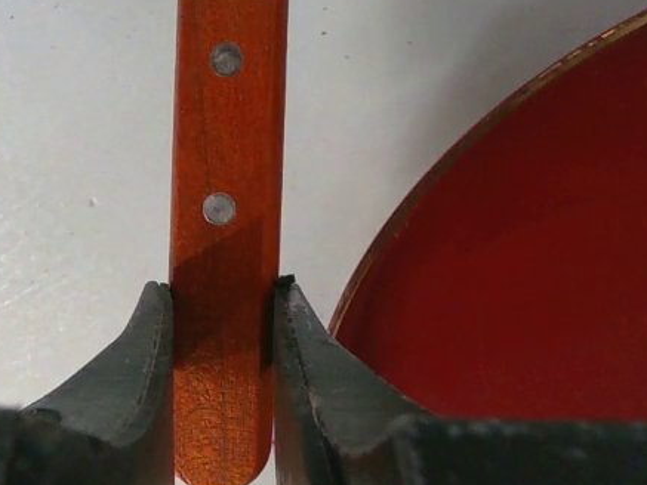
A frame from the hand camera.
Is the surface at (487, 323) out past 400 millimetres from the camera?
no
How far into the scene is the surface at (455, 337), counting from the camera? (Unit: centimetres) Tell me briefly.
The camera is separated from the surface at (455, 337) by 21.6 centimetres.
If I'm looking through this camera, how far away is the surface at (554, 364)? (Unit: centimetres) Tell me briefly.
The estimated depth of the surface at (554, 364) from the camera is 21.8 centimetres.
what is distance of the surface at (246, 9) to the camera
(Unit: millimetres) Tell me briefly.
Relative to the camera, the surface at (246, 9) sits at a depth of 118 millimetres.
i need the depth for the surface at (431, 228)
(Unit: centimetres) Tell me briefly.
The camera sees the surface at (431, 228) at a depth of 20.0 centimetres.
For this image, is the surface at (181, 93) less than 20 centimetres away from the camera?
yes
